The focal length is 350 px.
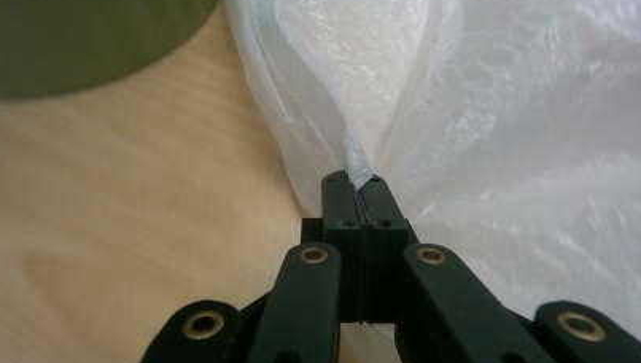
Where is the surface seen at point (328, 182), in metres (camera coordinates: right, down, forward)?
(0.002, 0.000, 0.106)

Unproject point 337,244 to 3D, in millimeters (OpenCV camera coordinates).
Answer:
(4, 14, 79)

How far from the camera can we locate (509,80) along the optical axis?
0.563ft

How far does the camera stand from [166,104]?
0.153m

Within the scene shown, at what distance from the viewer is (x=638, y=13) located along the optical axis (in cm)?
19.1

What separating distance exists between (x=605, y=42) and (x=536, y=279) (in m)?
0.144

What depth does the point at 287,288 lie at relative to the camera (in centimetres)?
6.1

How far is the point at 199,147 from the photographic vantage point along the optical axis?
5.53 inches

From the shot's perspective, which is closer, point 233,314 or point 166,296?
point 233,314

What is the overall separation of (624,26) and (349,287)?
0.217 meters

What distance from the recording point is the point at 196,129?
0.477ft

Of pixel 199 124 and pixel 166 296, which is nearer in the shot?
pixel 166 296

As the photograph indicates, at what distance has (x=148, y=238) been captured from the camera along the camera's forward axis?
119 millimetres

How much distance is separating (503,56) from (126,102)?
0.610 feet

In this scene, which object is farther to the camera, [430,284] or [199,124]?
[199,124]

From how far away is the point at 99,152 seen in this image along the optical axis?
0.138 metres

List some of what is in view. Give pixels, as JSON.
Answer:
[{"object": "bag", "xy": [500, 109]}, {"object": "bucket", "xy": [80, 37]}]

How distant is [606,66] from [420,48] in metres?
0.093
